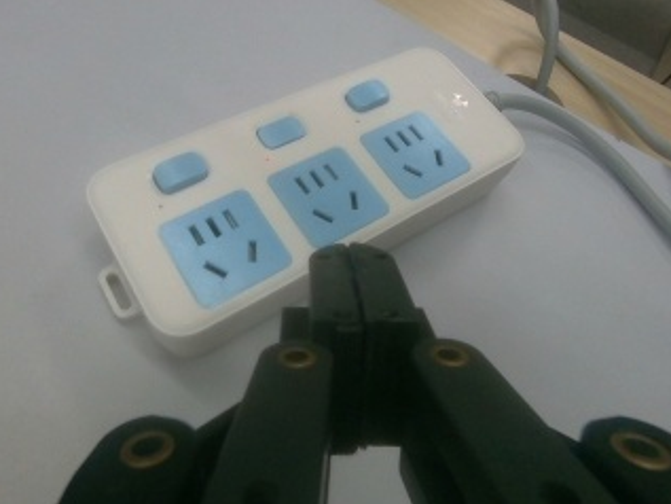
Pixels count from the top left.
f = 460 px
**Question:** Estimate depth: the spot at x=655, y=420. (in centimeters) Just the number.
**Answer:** 18.6

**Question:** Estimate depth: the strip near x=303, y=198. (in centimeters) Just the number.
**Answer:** 16.5

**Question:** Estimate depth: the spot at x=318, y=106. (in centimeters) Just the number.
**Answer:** 18.7

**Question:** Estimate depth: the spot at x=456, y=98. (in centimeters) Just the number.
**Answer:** 20.4

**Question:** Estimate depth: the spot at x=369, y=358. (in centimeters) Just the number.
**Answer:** 8.1

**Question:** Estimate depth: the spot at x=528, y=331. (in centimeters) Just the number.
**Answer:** 19.2

